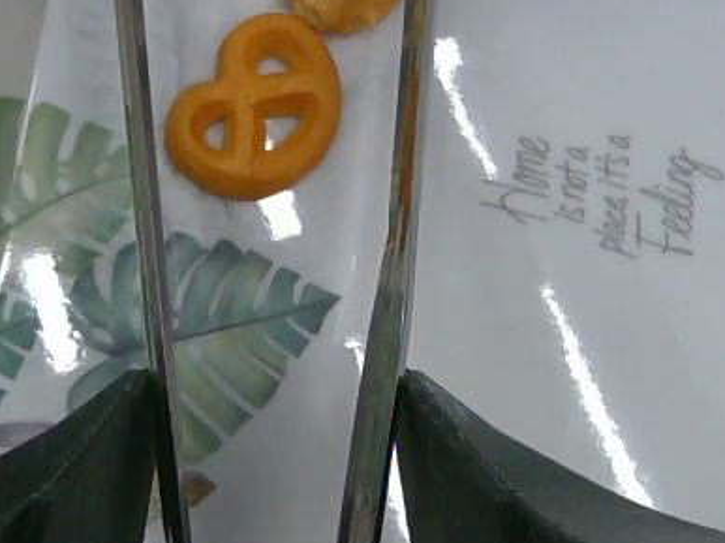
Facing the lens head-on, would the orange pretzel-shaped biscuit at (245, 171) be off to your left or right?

Right

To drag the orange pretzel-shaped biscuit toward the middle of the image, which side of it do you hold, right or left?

Right

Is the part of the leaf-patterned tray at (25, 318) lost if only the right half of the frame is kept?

Yes

